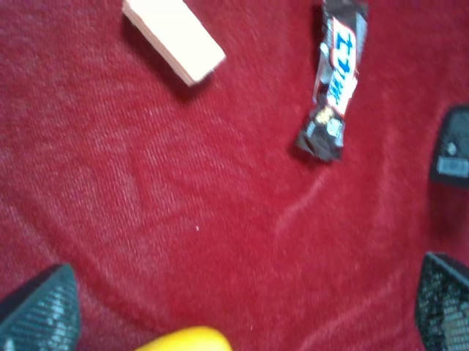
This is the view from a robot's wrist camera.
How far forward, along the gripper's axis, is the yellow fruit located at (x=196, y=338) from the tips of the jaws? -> I'd say 0.134 m.
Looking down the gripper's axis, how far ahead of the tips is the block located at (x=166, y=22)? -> 0.191 m more.
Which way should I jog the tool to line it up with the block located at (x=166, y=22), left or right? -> Left!
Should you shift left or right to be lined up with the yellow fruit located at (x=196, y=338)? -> The answer is left.
